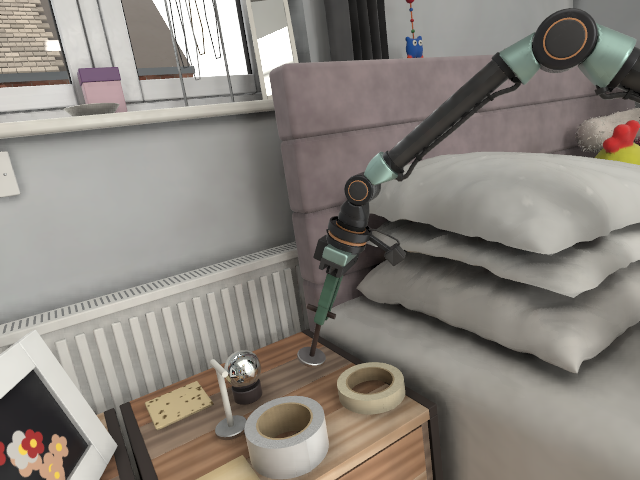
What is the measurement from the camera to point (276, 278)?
1.058m

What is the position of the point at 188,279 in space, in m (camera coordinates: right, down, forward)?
(-0.292, 0.088, 0.953)

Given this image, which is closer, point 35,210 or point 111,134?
point 35,210

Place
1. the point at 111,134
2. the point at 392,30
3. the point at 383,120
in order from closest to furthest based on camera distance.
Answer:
the point at 111,134, the point at 383,120, the point at 392,30

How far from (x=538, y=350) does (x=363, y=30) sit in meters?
0.869

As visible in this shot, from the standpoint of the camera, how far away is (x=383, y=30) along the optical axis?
113.3cm

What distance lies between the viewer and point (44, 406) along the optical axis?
0.587 m

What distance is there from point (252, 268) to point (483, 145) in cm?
72.7

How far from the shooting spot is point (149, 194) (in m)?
0.978

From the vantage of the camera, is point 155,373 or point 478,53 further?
point 478,53

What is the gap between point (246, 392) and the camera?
741 mm

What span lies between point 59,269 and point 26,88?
1.394 ft

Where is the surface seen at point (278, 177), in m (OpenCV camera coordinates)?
(-0.111, -0.167, 1.147)

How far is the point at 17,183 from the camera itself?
839mm

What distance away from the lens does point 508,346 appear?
672 millimetres

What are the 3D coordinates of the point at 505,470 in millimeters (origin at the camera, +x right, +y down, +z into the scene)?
(272, 338, 628)

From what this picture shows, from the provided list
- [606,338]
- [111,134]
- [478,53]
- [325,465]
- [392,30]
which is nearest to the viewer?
[325,465]

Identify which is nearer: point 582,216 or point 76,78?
point 582,216

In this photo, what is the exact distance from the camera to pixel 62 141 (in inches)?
34.49

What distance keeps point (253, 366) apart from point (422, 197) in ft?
1.391

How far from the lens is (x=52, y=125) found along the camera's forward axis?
83.5cm

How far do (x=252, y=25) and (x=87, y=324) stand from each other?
2.752 feet

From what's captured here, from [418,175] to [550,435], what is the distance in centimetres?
46.7
